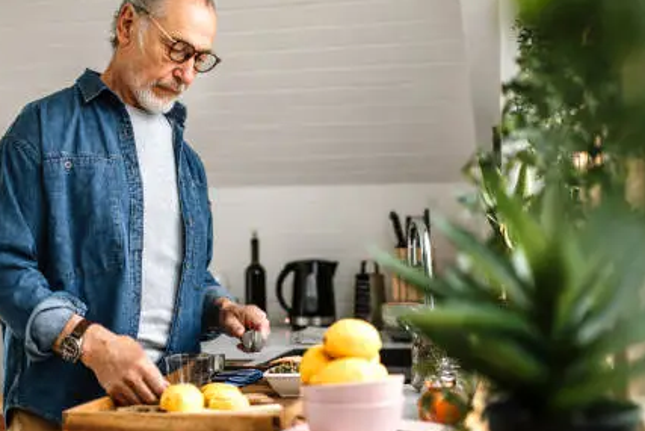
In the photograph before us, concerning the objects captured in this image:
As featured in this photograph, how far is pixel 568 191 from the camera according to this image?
4.68ft

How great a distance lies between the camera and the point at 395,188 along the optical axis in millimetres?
4724

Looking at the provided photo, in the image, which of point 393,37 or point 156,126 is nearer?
point 156,126

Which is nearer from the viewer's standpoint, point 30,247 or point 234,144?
point 30,247

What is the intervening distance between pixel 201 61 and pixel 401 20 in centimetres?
180

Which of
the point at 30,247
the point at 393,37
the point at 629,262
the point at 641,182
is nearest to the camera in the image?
the point at 629,262

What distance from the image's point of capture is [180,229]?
233 cm

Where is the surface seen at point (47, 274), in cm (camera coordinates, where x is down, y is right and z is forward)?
(13, -60, 213)

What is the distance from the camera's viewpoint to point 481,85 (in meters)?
3.83

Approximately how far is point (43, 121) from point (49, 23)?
2188mm

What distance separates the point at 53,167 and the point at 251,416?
0.89 metres

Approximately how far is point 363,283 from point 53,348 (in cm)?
270

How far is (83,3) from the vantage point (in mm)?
4081

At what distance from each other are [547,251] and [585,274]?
1.4 inches

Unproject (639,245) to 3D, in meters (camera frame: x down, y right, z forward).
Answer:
(0.02, 0.21, 0.65)

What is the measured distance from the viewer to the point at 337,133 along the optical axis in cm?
448

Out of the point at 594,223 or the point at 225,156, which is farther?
the point at 225,156

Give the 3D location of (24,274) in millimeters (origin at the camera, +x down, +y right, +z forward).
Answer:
(120, -606, 1983)

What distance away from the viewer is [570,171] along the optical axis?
1.30 metres

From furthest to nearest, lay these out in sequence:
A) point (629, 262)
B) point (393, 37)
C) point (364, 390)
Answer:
point (393, 37)
point (364, 390)
point (629, 262)

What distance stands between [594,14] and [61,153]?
1681 mm

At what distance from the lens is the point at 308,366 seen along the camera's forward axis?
1.45 meters

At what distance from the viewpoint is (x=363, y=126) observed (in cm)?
443
